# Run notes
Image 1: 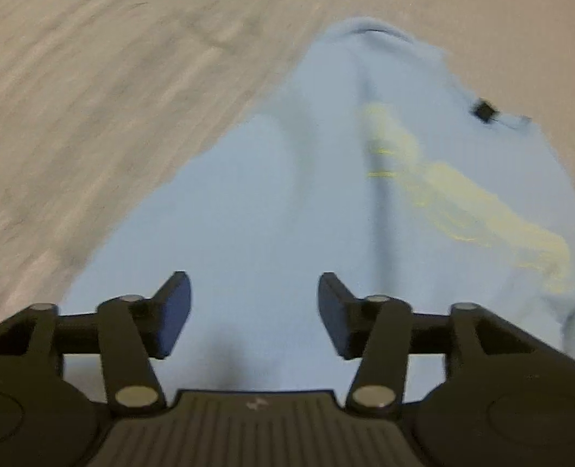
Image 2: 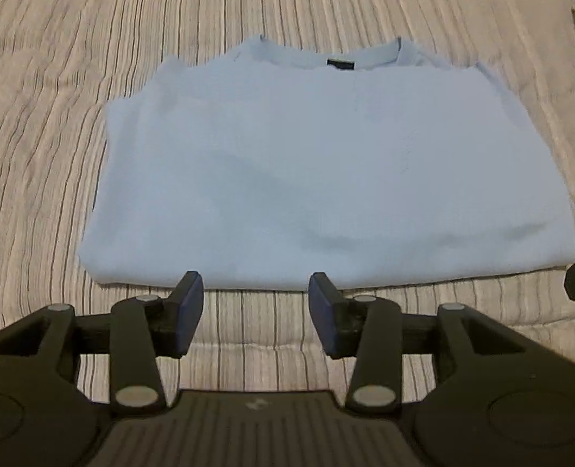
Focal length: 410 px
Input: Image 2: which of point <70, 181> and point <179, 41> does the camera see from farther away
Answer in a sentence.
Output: Of the pair point <70, 181> and point <179, 41>, the one farther out is point <179, 41>.
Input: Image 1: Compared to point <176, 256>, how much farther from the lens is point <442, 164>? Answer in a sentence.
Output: From the viewpoint, point <442, 164> is farther than point <176, 256> by approximately 0.103 meters.
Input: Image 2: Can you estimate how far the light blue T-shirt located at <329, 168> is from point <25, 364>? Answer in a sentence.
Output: The segment joining point <25, 364> and the light blue T-shirt located at <329, 168> has a length of 0.297 meters.
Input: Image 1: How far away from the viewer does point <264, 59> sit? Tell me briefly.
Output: Point <264, 59> appears at a camera distance of 0.333 meters.
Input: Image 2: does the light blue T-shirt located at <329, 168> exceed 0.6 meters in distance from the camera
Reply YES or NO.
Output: NO
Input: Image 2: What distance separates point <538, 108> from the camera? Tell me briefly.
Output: The camera sees point <538, 108> at a depth of 0.381 meters.
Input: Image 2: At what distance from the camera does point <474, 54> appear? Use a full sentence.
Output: The distance between the camera and point <474, 54> comes out to 0.401 meters.
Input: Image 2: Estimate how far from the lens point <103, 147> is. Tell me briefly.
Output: Looking through the camera, point <103, 147> is about 0.336 meters away.
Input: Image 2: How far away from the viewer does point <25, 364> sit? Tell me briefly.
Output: The depth at point <25, 364> is 0.064 meters.
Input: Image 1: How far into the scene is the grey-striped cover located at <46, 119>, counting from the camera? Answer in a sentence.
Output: The distance between the camera and the grey-striped cover located at <46, 119> comes out to 0.260 meters.
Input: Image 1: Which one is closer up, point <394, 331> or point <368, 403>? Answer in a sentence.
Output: For point <394, 331> versus point <368, 403>, closer to the camera is point <368, 403>.
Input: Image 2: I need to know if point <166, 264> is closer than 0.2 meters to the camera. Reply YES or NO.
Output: NO
